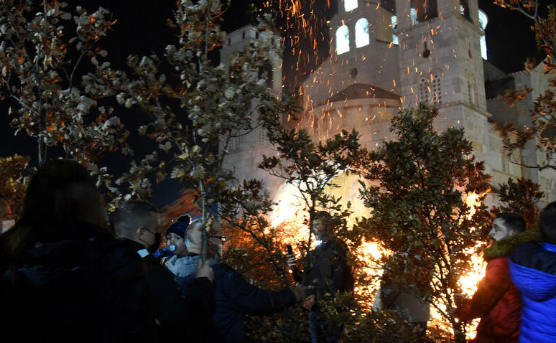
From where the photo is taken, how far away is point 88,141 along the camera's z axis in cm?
614

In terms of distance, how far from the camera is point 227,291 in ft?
11.4

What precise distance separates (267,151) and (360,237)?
111 feet

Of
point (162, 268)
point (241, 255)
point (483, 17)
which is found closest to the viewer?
point (162, 268)

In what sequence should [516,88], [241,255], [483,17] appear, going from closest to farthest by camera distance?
1. [241,255]
2. [516,88]
3. [483,17]

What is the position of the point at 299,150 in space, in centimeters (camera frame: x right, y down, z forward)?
(27, -27, 564)

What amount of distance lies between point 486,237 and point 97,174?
4.58 m

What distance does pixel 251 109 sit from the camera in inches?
223

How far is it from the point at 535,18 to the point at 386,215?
167 inches

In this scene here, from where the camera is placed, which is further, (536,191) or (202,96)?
(536,191)

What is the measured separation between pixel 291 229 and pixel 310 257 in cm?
1123

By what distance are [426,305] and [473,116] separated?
25.6 meters

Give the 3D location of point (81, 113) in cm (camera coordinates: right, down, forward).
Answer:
(-254, -75, 592)

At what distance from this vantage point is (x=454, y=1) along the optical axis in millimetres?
27900

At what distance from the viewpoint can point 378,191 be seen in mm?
5406

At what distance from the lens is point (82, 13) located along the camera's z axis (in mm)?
6116

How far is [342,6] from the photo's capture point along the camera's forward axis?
39.7 meters

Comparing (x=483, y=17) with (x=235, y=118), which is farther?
(x=483, y=17)

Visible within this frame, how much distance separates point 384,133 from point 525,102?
11.4 meters

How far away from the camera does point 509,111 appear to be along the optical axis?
108 ft

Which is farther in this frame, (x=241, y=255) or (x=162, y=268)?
(x=241, y=255)

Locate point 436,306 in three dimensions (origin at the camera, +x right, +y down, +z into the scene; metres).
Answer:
(1.63, 1.38, 4.64)

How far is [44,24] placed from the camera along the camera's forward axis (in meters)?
6.15
